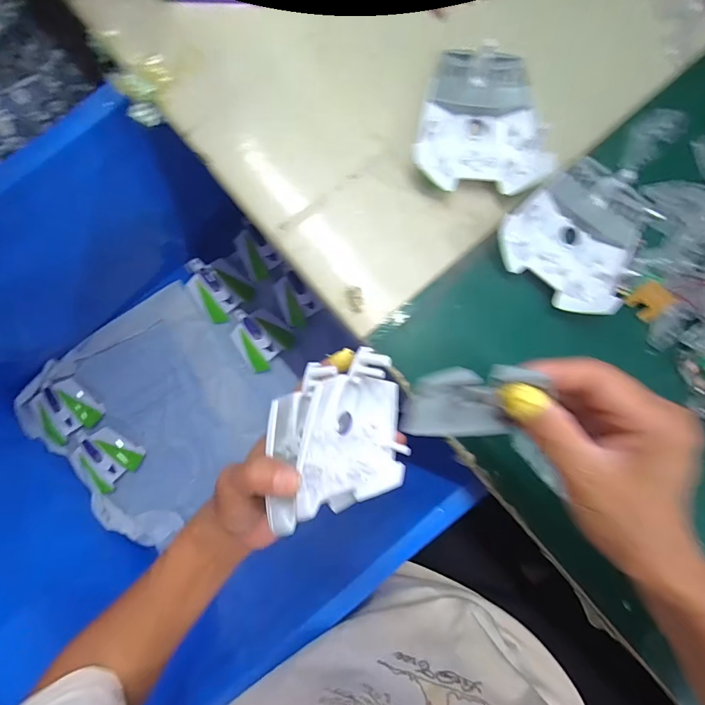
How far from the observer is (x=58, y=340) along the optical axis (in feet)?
2.027

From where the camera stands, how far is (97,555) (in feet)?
1.922

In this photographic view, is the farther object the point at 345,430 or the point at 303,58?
the point at 303,58

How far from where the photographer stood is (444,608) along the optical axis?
14.59 inches

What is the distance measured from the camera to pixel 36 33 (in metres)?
0.417

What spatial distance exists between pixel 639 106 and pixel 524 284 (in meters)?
0.180

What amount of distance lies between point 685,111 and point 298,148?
0.323 m

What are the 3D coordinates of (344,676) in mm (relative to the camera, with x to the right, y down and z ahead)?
(-6, 248, 299)

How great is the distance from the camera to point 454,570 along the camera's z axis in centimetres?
48.7

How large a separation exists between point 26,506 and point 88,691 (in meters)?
0.430

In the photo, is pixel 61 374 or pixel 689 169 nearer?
pixel 689 169

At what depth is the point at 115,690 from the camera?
261 millimetres

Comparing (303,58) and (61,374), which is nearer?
(303,58)

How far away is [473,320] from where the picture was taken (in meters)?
0.317

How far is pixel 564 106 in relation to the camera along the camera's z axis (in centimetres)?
31.1

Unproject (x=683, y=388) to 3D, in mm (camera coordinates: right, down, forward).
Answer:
(269, 29, 318)

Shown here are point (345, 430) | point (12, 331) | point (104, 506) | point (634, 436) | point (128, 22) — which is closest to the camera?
point (634, 436)

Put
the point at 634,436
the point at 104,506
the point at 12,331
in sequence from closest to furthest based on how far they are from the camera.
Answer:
1. the point at 634,436
2. the point at 12,331
3. the point at 104,506

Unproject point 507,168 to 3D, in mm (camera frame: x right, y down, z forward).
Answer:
(121, -144, 306)

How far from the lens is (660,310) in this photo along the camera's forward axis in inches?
12.35

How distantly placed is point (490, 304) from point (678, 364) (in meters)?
0.159

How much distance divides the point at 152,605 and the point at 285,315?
466 millimetres

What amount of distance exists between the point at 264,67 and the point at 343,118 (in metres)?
0.078
